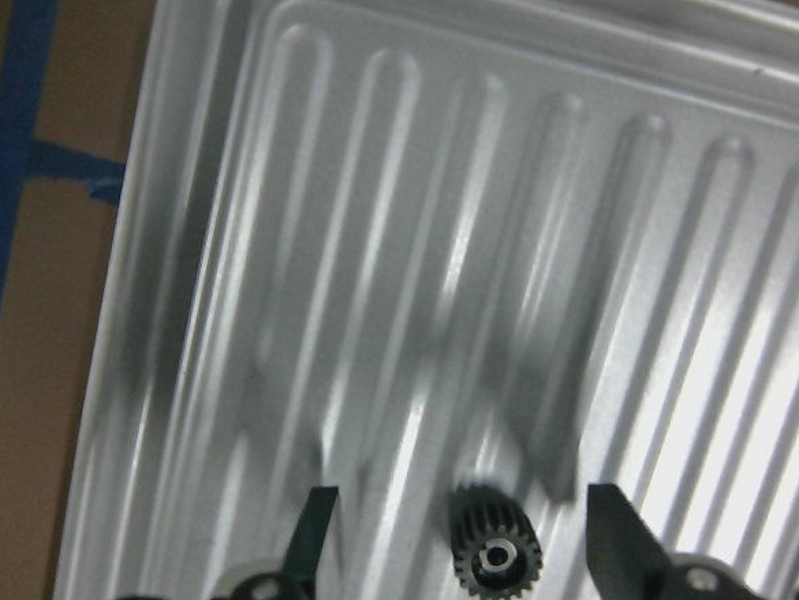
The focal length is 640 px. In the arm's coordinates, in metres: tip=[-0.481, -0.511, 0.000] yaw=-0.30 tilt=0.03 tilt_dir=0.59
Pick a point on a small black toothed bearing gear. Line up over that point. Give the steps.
Small black toothed bearing gear: at (496, 547)
Where the gripper would land: (462, 517)
Error right in the image ≈ 0.007 m
Error up in the image ≈ -0.005 m
Image right, in the arm's axes = (cos(yaw), sin(yaw)) = (cos(-0.30), sin(-0.30)) = (0.955, -0.296)
Image up, in the arm's axes = (-sin(yaw), cos(yaw)) = (0.296, 0.955)
Move = error right × image right + error up × image up = 0.007 × (0.955, -0.296) + (-0.005) × (0.296, 0.955) = (0.005, -0.007) m
Target = tip + move = (-0.481, -0.511) + (0.005, -0.007) = (-0.476, -0.518) m
Distance to move = √(0.005² + (-0.007)²) = 0.009 m
Lined up to begin with (within 0.02 m)? 0.009 < 0.02, so yes
